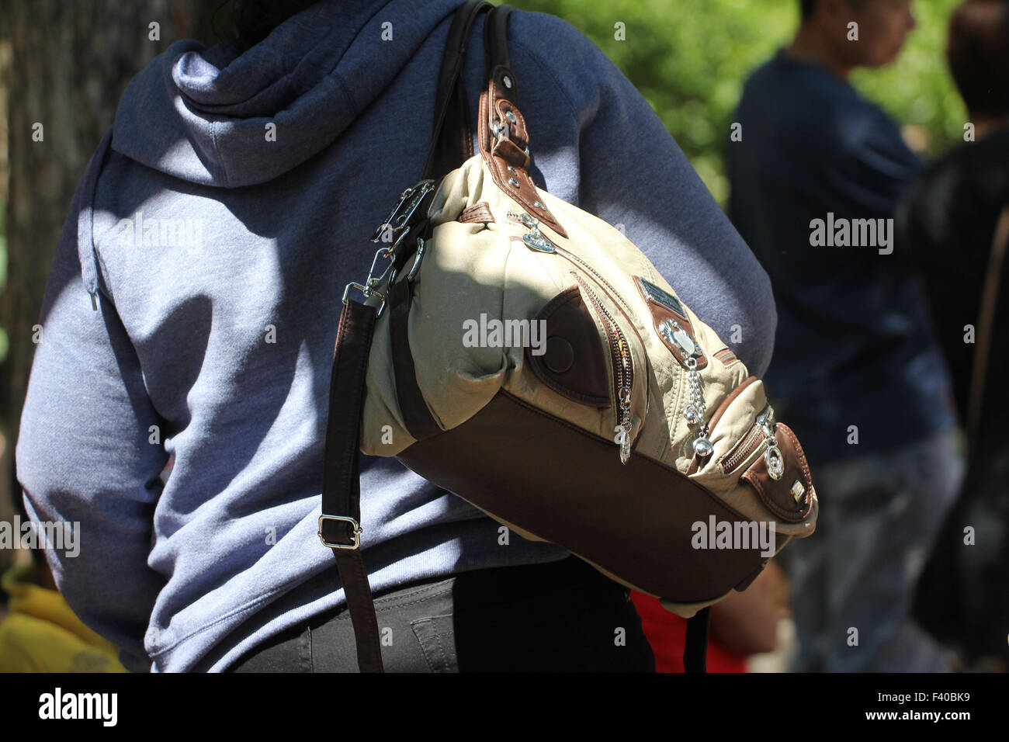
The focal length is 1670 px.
Based on the photo, the length of the silver charm on bag at column 692, row 383 is estimated at 0.1 m.
Given the sweatshirt sleeve at column 91, row 449 and the brown leather strap at column 349, row 476, the farther one from the lens is the sweatshirt sleeve.
Checking the silver charm on bag at column 692, row 383 against the blue shirt on background person at column 834, row 286, the farther from the camera turns out to be the blue shirt on background person.
